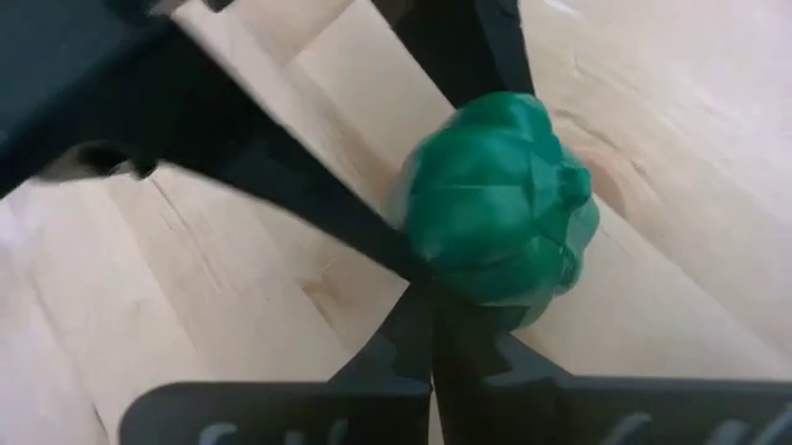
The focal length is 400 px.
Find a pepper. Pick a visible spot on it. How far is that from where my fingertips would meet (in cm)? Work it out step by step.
Where the fingertips would meet: pixel (431, 293), depth ≈ 10.9 cm
Pepper: pixel (493, 210), depth ≈ 7.5 cm
Ahead = object depth - fingertip depth = 7.5 - 10.9 = -3.4 cm
Right of the fingertips ≈ 0.8 cm
Down from the fingertips ≈ -2.1 cm
Distance = sqrt(ahead^2 + right^2 + down^2) = sqrt((-3.4)^2 + 0.8^2 + (-2.1)^2) = 4.1 cm
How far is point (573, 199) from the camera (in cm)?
8.0
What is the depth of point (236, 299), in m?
0.15
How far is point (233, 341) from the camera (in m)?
0.14
